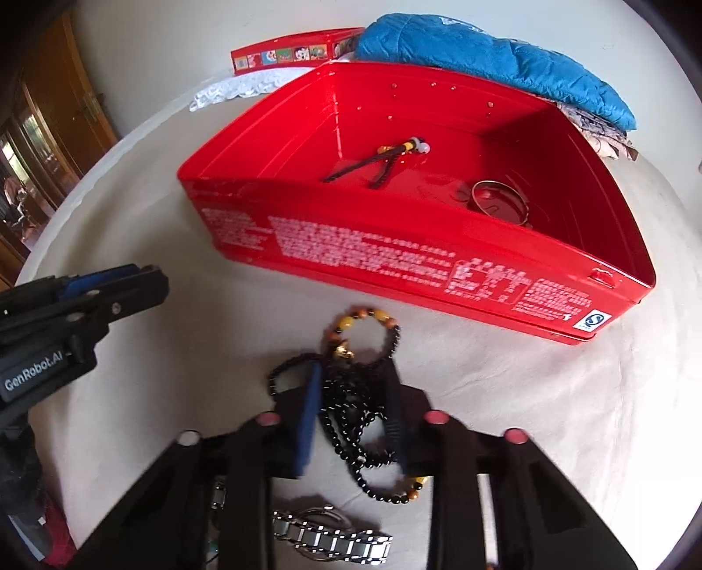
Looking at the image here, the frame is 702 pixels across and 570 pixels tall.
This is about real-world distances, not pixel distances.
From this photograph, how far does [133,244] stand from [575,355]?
0.346m

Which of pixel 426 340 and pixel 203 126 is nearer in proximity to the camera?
pixel 426 340

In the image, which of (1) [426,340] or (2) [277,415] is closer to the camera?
(2) [277,415]

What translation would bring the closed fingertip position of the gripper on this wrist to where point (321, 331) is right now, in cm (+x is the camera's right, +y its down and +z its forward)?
(-1.6, -2.0, 0.5)

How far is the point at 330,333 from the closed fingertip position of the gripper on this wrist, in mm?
23

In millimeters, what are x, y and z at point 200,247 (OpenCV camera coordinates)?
(-108, -37, 169)

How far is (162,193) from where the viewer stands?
0.704ft

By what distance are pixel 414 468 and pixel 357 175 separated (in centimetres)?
19.3

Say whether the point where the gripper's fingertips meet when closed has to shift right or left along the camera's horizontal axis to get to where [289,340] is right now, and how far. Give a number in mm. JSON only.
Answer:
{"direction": "left", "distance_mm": 32}

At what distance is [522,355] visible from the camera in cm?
12.0

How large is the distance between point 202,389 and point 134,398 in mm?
57

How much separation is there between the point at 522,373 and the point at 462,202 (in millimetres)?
124

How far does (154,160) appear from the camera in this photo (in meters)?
0.265

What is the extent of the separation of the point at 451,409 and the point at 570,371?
0.258ft

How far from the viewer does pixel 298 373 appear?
0.125m

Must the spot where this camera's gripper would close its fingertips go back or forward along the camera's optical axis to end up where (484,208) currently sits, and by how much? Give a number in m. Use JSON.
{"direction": "forward", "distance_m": 0.041}

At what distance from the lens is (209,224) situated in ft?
0.429

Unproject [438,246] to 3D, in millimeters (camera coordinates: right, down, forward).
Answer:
(32, -19, 96)

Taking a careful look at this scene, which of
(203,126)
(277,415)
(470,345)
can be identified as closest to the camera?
(277,415)

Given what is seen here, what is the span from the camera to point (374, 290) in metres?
0.136

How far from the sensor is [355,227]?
0.332 feet

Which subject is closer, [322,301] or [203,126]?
[322,301]

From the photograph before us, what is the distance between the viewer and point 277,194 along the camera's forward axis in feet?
0.319

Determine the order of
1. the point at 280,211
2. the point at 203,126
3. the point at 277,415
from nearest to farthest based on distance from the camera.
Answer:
1. the point at 277,415
2. the point at 280,211
3. the point at 203,126

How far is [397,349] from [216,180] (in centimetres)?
11.4

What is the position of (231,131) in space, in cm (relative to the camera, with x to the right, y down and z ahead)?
(-7.5, -10.5, 13.3)

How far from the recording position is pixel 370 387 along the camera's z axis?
0.377ft
